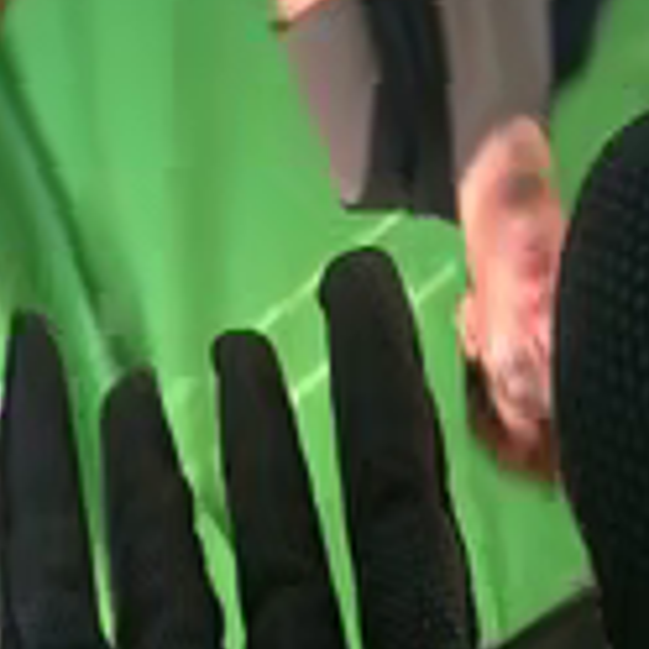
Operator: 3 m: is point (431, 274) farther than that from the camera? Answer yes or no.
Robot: no
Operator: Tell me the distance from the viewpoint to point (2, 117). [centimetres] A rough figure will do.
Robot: 126 cm
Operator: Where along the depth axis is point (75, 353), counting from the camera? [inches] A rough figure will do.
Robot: 52 in
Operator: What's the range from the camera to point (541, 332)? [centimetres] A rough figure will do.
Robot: 82 cm
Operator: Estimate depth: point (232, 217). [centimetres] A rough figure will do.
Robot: 133 cm
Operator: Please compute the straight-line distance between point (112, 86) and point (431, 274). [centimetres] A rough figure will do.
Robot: 74 cm
